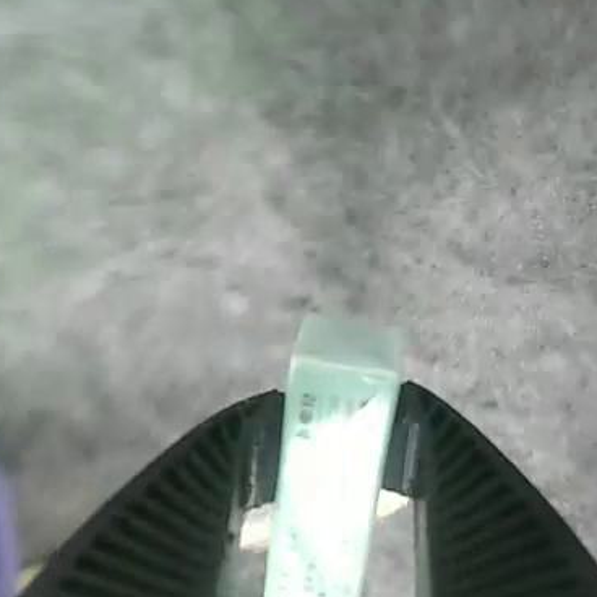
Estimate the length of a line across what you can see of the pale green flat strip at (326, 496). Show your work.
Real size ≈ 1.7 cm
Opposite edges: (277, 487), (377, 506)
Size in pixels = √((377 - 277)² + (506 - 487)²) = 102 px
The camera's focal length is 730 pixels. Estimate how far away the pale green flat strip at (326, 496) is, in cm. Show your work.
Depth = focal length × real size / size in pixels = 730 × 1.7 / 102 = 12.2 cm
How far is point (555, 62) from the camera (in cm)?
15.1
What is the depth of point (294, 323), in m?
0.179
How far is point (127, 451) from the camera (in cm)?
19.7
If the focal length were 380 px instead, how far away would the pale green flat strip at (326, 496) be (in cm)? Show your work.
Depth = focal length × real size / size in pixels = 380 × 1.7 / 102 = 6.3 cm
